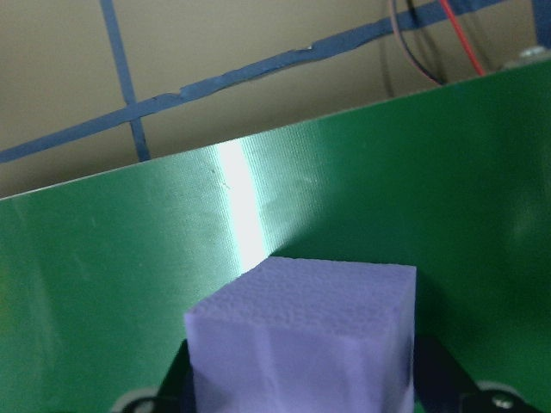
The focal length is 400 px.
Looking at this photo, would you say pixel 453,373 is nearer to the camera than pixel 203,49? yep
When you look at this photo, can you tell me which of the two, pixel 109,161 or pixel 413,64, is positioned farther away from the camera that took it? pixel 109,161
So how far away from us is pixel 452,188 in this picture (centimetres)? Round it. roughly 14 cm
From the camera, how far is pixel 382,281 (centimetres)? Round it. roughly 14 cm
What is the direct line distance between pixel 453,373 and pixel 452,188 (centimetres)? Round it. roughly 6 cm
Work out how far pixel 504,379 is from the camera's viewpoint. Measure in centimetres. Round it. roughly 14 cm
